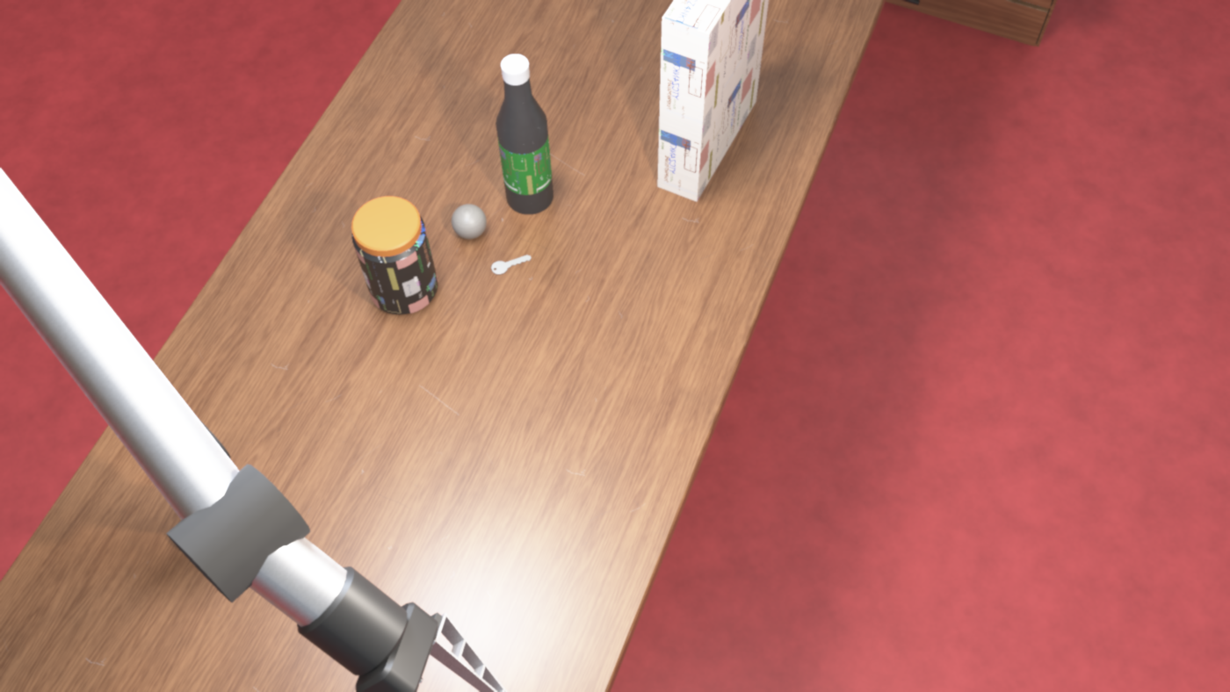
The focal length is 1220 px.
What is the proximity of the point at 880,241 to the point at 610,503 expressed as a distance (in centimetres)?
134.8

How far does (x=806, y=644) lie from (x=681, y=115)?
40.55 inches

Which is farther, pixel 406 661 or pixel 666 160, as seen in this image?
pixel 666 160

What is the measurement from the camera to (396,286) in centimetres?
138.7

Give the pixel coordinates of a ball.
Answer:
[468,221]

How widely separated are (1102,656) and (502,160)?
1.335 m

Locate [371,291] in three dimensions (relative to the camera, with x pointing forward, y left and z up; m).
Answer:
(1.419, 0.284, 0.064)

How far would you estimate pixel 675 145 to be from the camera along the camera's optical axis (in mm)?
1457

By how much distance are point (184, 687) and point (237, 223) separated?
1486 mm

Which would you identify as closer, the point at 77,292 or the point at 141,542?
the point at 77,292

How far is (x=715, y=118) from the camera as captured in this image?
1450 millimetres

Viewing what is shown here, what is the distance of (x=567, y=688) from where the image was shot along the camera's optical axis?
120.9 cm

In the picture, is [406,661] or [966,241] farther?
[966,241]

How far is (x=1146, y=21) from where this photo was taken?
110.28 inches

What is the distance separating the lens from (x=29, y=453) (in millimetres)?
2254

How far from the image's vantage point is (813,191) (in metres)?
2.553

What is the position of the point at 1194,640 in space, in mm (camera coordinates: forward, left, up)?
(2043, -973, -495)

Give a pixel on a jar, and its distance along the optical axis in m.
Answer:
(394,255), 1.343 m

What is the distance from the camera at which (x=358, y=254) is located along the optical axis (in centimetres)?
135.7
